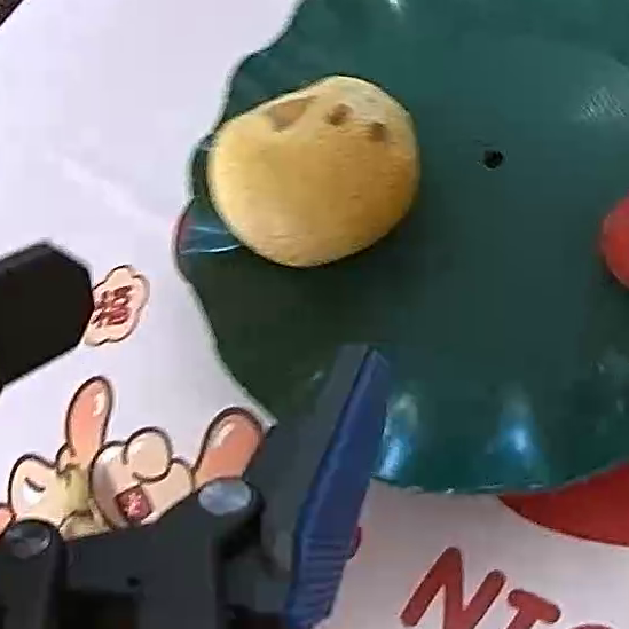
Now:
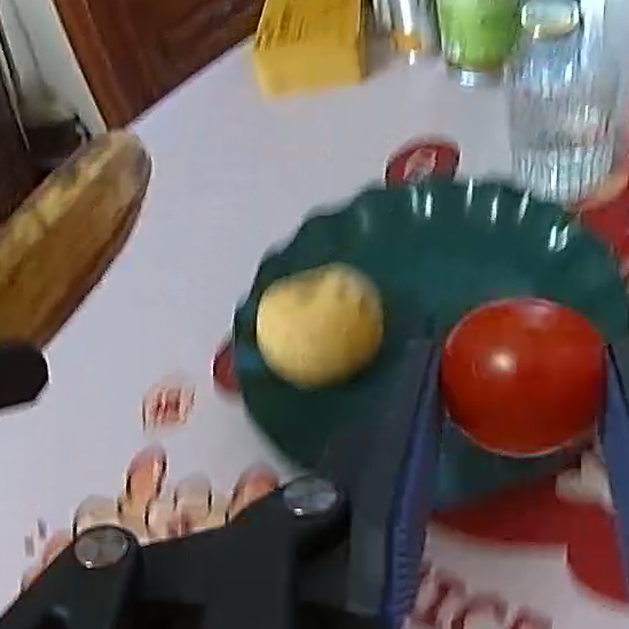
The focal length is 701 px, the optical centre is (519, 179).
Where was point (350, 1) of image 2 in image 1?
out of view
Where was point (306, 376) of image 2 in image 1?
[289, 249]
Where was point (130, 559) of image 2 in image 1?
on the gripper
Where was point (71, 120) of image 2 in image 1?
out of view
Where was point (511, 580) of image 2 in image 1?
out of view
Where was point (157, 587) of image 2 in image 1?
on the gripper
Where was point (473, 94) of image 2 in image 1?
out of view
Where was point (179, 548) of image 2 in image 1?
on the gripper
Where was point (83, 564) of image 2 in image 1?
on the gripper
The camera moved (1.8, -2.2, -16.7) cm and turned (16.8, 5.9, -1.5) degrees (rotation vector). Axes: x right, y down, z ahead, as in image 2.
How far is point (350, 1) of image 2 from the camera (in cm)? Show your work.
In image 1: out of view, so can't triangulate
Depth ≈ 66.6 cm
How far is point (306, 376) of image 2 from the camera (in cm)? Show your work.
In image 1: (289, 249)
Lens distortion: too large to triangulate
Depth ≈ 37.2 cm
